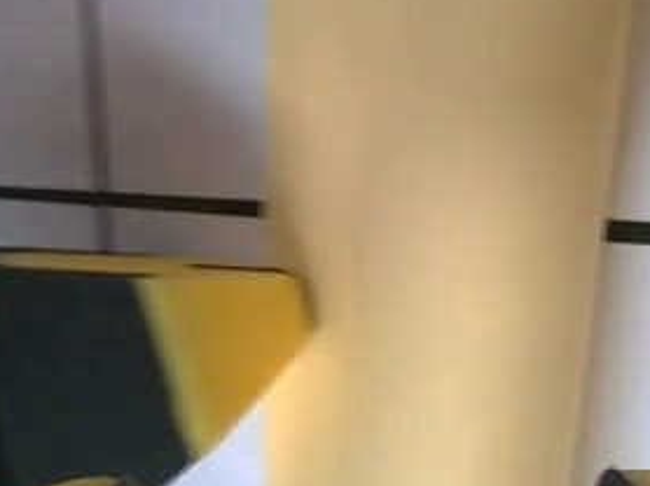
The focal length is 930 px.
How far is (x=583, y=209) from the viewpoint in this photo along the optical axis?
15.6 centimetres

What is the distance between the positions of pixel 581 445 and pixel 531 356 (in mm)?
18

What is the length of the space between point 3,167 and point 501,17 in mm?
165

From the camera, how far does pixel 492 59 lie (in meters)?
0.164

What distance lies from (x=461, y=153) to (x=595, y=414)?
0.172ft

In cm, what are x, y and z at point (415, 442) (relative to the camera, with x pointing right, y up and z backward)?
(1.8, -3.9, -18.3)

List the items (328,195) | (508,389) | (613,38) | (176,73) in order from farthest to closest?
(176,73), (328,195), (508,389), (613,38)

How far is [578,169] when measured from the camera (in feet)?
0.511

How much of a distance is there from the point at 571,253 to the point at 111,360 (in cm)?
8.3

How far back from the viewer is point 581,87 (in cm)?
15.4

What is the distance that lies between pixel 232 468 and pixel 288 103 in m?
0.089

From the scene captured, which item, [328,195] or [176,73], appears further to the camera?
[176,73]

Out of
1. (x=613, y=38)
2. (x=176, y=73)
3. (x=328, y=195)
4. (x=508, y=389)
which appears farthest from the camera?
(x=176, y=73)

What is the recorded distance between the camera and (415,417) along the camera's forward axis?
0.182m

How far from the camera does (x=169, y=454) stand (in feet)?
0.559

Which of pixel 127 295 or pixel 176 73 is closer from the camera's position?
pixel 127 295

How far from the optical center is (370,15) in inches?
7.04

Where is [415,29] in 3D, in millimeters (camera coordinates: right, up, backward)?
(17, 41, -173)

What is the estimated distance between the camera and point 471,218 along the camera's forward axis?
0.564ft

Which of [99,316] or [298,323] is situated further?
[298,323]

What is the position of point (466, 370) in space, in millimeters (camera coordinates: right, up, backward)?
(27, -24, -175)

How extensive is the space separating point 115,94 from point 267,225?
58 mm

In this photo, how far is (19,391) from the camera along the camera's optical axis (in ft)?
0.539
